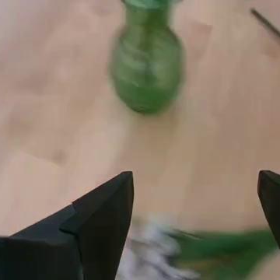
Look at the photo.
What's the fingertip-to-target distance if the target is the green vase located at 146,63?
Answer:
About 5.5 inches.
